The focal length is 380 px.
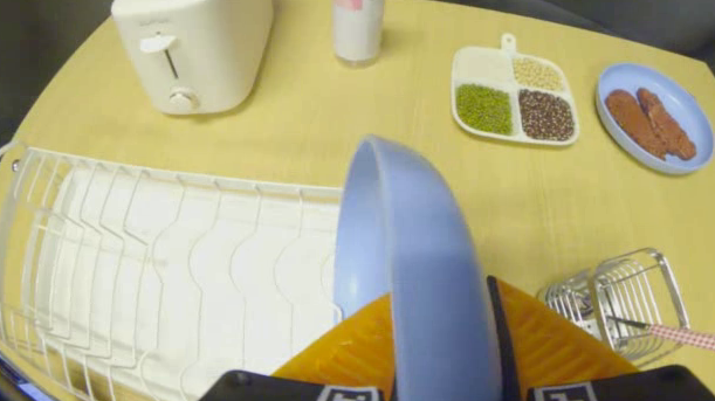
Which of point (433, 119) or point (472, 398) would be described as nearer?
point (472, 398)

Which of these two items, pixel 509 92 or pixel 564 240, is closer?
pixel 564 240

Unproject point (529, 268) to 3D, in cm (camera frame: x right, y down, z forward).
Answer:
(15.5, 7.8, 32.8)

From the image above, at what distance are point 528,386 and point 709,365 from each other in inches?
15.98

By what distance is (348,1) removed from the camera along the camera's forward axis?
362 millimetres

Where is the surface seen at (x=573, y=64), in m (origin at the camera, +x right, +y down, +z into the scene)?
(0.308, -0.222, 0.456)

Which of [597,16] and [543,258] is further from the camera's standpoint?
[597,16]

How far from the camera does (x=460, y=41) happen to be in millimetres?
475

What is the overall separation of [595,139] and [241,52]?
426 mm

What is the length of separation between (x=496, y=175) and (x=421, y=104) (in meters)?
0.13

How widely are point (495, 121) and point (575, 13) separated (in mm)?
456

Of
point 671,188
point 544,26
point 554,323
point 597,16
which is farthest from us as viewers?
point 597,16

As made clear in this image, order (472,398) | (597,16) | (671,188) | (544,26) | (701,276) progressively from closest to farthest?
(472,398) → (701,276) → (671,188) → (544,26) → (597,16)

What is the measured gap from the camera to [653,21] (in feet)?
1.65

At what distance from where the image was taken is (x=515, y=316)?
10.8cm

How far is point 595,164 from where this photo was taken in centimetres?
37.6

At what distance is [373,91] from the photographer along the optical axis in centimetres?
43.3

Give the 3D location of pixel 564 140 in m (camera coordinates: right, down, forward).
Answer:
(0.230, -0.073, 0.379)

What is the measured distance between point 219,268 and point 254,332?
0.233ft

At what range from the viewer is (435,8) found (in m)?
0.51

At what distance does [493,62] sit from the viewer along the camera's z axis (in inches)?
17.19

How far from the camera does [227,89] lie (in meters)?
0.38

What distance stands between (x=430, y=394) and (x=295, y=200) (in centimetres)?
29.3
